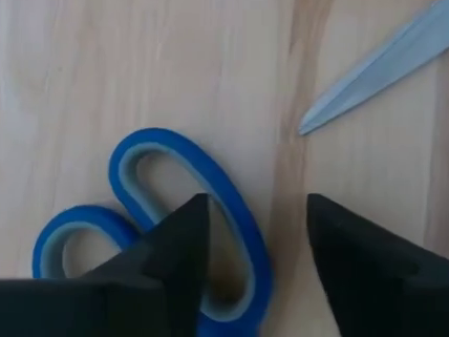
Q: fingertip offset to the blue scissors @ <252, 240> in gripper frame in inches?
Left by 0.1in, down by 0.3in and back by 0.3in
